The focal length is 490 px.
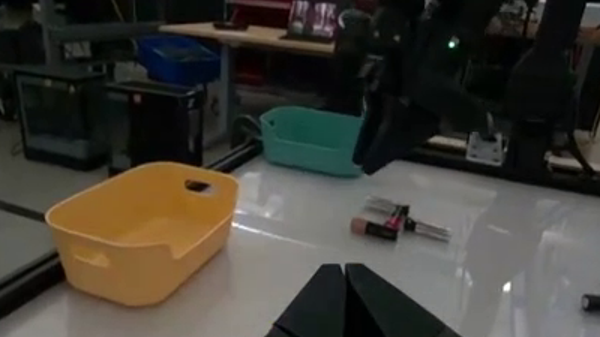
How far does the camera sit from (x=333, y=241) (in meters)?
0.472

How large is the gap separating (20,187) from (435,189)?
96.98 inches

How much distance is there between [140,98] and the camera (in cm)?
251.7

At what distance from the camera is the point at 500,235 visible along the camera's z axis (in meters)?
0.514

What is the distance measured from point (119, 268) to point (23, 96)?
2980 millimetres

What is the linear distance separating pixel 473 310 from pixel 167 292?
240 mm

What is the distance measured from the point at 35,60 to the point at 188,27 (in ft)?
3.944

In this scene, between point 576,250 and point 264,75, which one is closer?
point 576,250

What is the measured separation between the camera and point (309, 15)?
3105 mm

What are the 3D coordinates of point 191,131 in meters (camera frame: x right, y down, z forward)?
(-0.571, -0.194, 2.565)

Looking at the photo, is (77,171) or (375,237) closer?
(375,237)

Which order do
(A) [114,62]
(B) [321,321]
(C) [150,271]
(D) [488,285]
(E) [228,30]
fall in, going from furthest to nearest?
(A) [114,62] → (E) [228,30] → (D) [488,285] → (C) [150,271] → (B) [321,321]

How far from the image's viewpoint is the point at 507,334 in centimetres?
35.7

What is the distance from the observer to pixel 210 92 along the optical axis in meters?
3.639

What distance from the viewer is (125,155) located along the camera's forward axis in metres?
2.715

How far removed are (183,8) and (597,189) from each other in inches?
153.63

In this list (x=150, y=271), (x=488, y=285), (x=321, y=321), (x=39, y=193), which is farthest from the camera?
(x=39, y=193)

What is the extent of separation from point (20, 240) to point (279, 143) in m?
1.784

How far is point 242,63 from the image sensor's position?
3.629 meters

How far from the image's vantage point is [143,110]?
99.69 inches

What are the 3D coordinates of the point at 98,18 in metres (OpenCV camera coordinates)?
(-1.568, -1.161, 3.827)

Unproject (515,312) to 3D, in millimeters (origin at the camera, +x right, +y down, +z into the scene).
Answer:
(174, 116, 385)

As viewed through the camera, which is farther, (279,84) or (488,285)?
(279,84)
